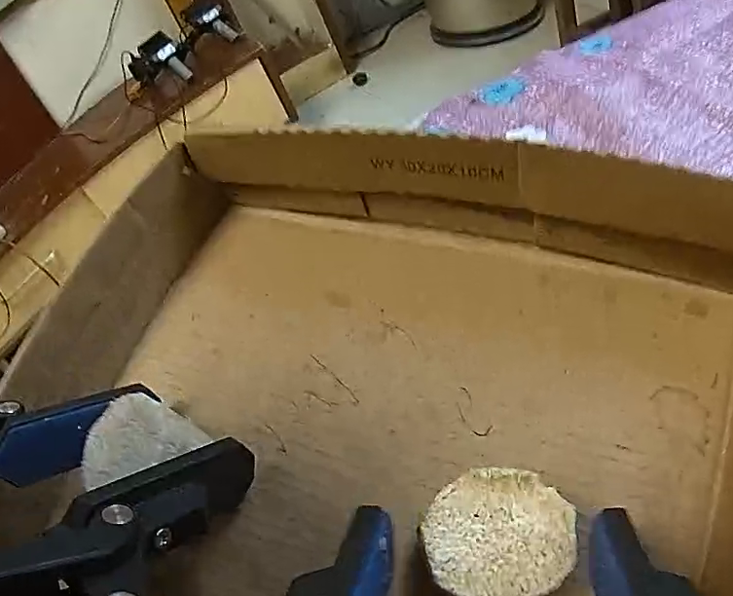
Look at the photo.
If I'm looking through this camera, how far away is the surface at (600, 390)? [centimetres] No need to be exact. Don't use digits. fourteen centimetres
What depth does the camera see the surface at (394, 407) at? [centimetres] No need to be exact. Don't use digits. sixteen centimetres
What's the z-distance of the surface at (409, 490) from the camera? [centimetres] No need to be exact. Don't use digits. fourteen centimetres
